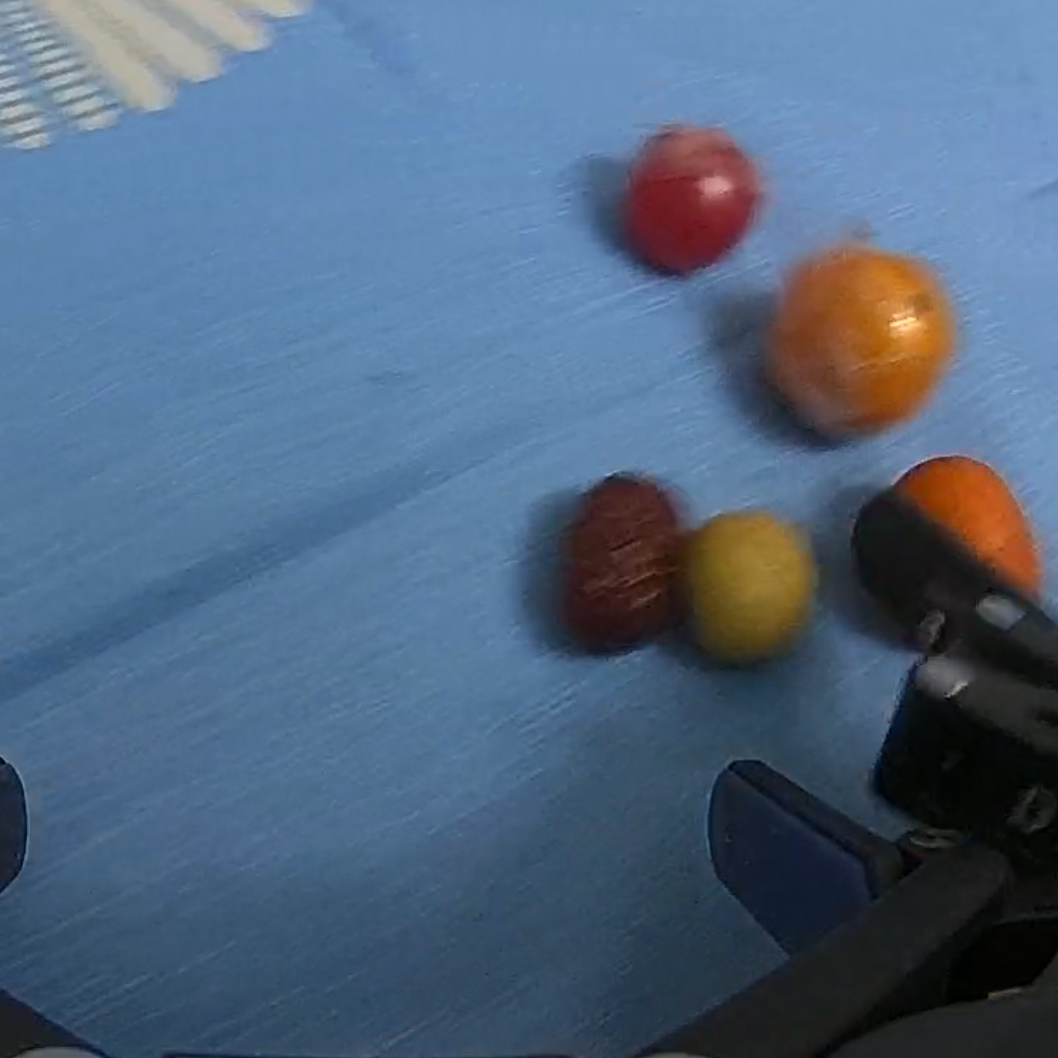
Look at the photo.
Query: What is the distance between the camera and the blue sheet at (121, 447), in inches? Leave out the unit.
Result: 7
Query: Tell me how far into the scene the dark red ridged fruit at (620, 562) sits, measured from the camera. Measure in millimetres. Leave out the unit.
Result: 178
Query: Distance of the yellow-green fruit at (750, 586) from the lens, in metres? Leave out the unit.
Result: 0.17
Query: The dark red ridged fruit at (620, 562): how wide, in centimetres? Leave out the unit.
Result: 2
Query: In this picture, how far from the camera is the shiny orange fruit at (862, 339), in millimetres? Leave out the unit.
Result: 187
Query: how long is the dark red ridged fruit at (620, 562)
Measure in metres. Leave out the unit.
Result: 0.03
